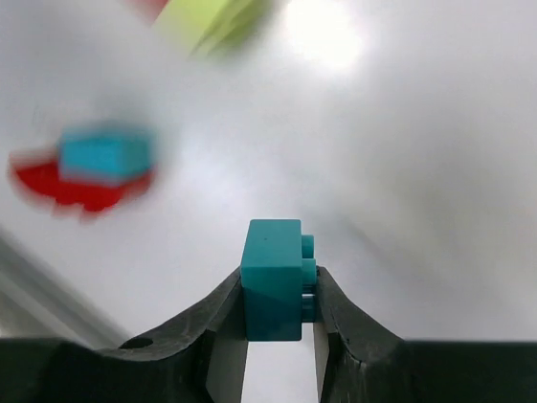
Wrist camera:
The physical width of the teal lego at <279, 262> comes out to 2.4 cm.
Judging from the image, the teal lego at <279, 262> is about 4.2 cm long.
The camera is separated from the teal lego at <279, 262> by 11.5 cm.
